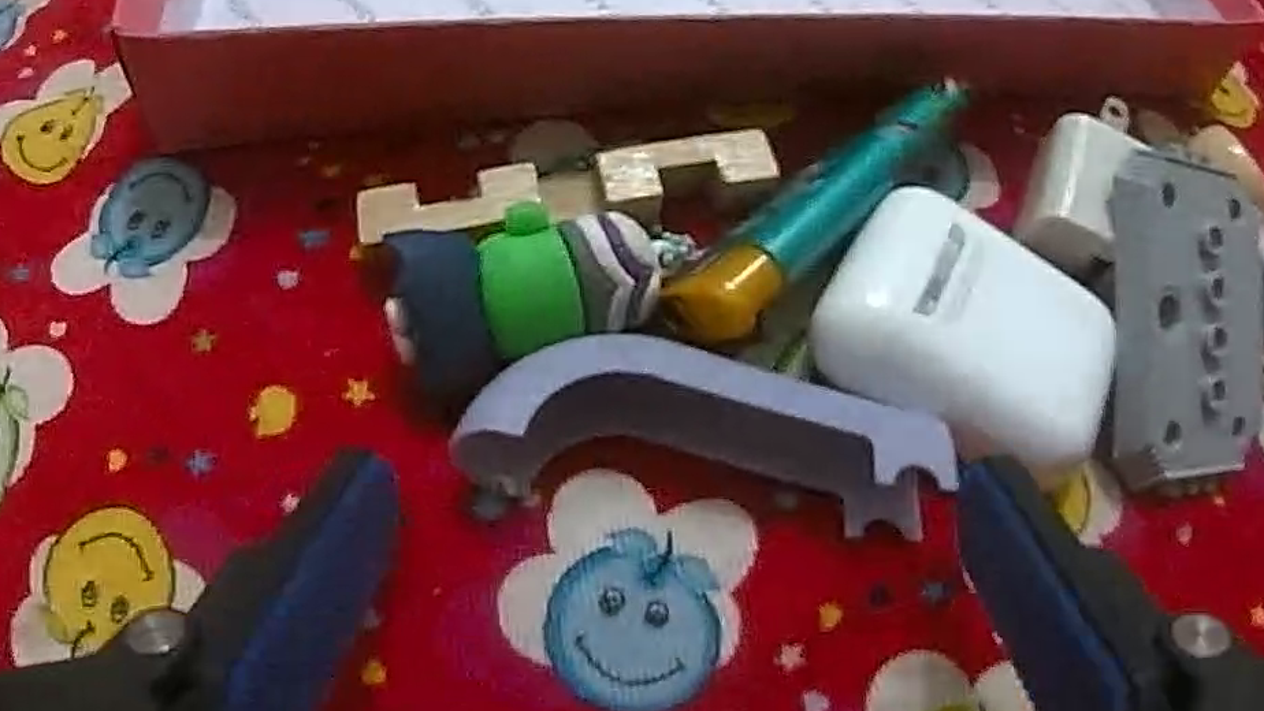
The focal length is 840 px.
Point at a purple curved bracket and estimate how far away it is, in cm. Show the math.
Location: (709, 410)
Edge pixels: (458, 421), (953, 445)
Size in the image = √((953 - 458)² + (445 - 421)²) = 496 px
True size ≈ 7.4 cm
Distance = focal length · true size / size in the image = 840 · 7.4 / 496 = 12.5 cm
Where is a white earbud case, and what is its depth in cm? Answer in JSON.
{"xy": [962, 328], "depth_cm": 13.1}
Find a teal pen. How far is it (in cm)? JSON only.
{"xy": [832, 205], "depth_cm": 14.4}
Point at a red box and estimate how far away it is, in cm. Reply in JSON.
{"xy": [695, 62], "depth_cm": 16.3}
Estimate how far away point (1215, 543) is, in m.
0.134
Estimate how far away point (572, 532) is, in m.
0.125
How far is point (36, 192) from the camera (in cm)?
14.4
